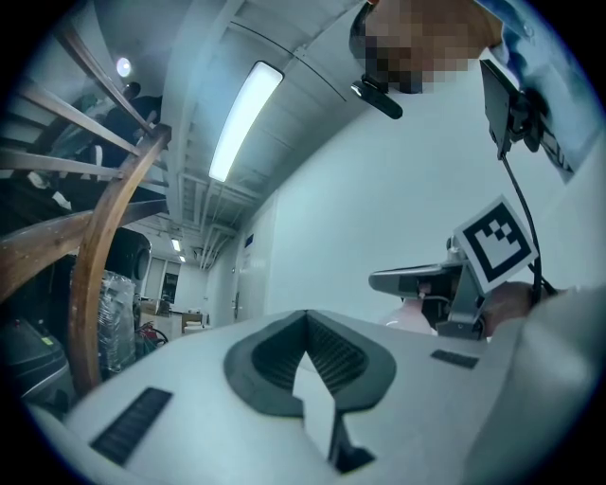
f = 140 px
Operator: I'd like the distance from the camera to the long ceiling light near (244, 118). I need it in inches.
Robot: About 24.3 inches
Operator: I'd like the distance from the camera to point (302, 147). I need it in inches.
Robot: About 37.0 inches
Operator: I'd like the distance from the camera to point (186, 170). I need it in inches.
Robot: About 40.5 inches
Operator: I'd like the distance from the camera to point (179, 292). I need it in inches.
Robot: About 82.9 inches
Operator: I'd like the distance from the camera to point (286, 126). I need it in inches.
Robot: About 33.4 inches
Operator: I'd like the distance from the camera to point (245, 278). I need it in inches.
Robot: About 50.4 inches
